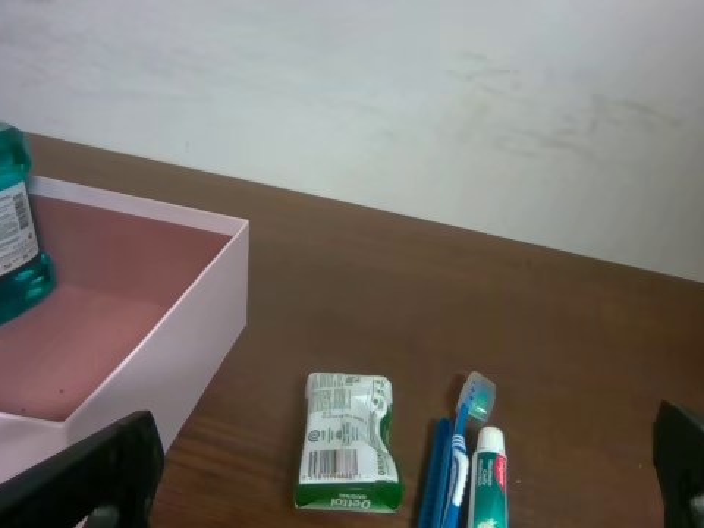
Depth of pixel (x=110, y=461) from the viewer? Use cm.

8.0

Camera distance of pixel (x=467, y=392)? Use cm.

34.0

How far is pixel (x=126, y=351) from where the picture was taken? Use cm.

34.8

